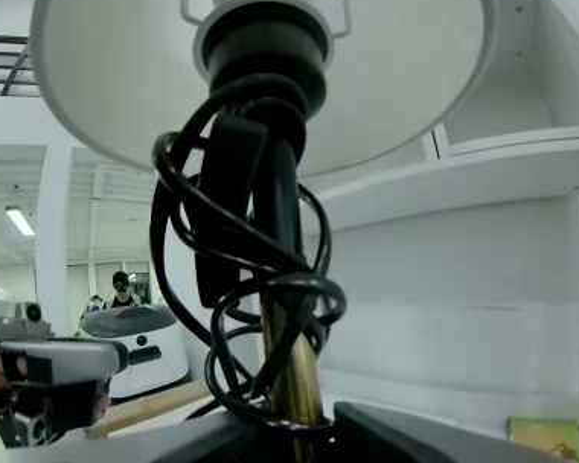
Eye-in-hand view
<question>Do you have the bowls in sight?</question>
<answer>No.</answer>
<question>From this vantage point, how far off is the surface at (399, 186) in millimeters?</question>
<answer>Roughly 341 mm from the viewpoint.</answer>
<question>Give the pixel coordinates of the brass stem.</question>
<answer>(293, 407)</answer>
